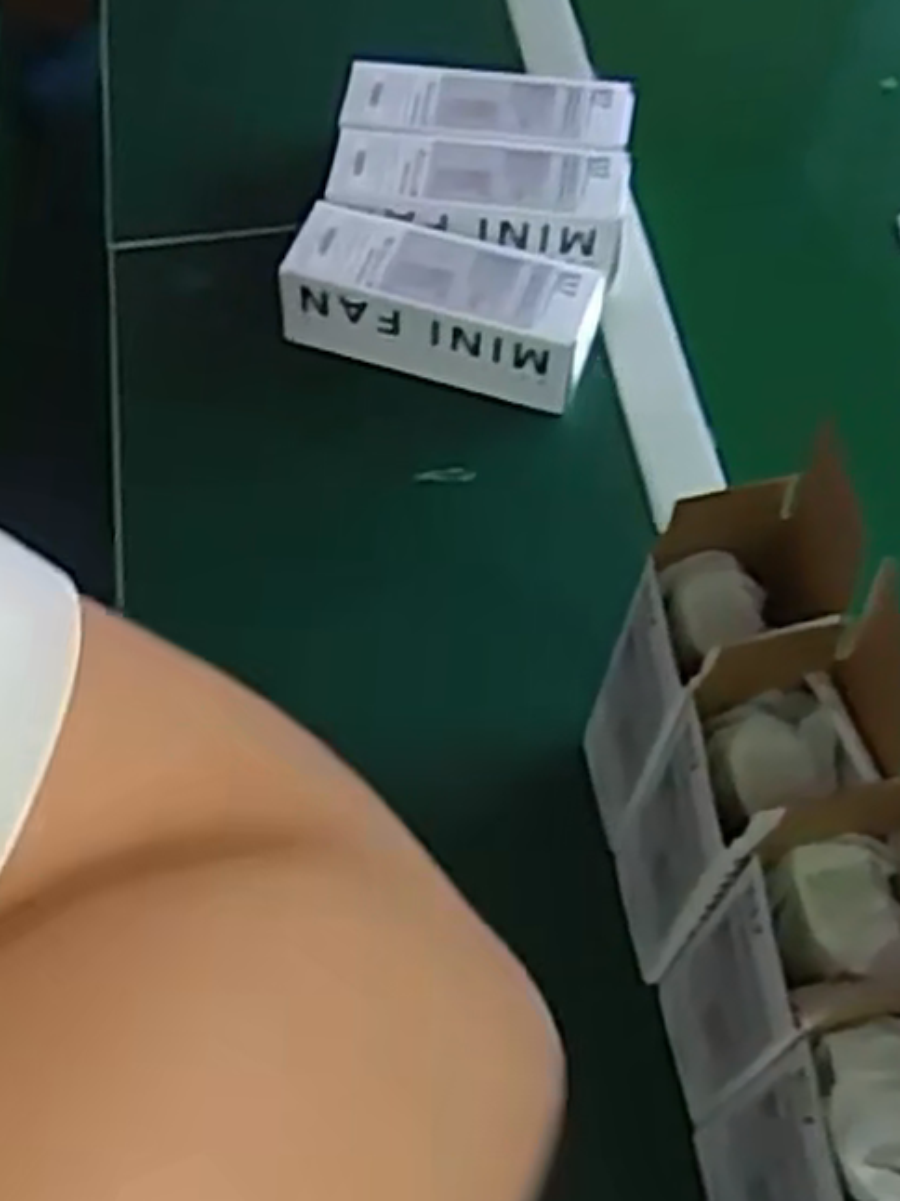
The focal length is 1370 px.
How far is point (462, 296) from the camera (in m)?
0.768
